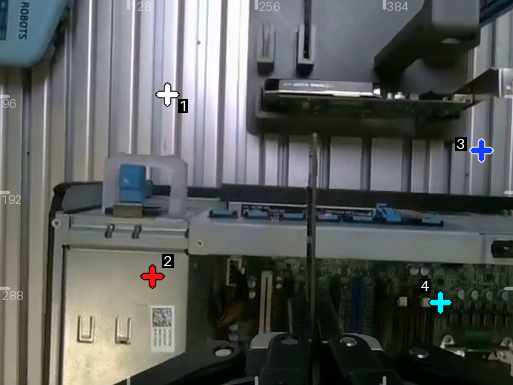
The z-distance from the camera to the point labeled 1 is 38.7 centimeters.
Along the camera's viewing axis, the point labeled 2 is 22.4 centimeters out.
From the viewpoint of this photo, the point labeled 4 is 36.8 centimeters away.
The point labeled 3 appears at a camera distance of 38.6 centimeters.
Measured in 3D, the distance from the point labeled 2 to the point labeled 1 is 21.5 centimeters.
